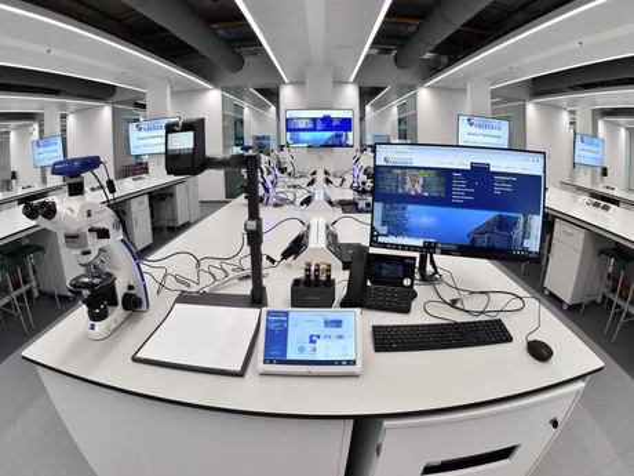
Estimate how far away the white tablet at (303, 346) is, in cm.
93.5
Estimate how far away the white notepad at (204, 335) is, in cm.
102.0
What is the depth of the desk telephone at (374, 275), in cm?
126.0
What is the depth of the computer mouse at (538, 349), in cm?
99.1
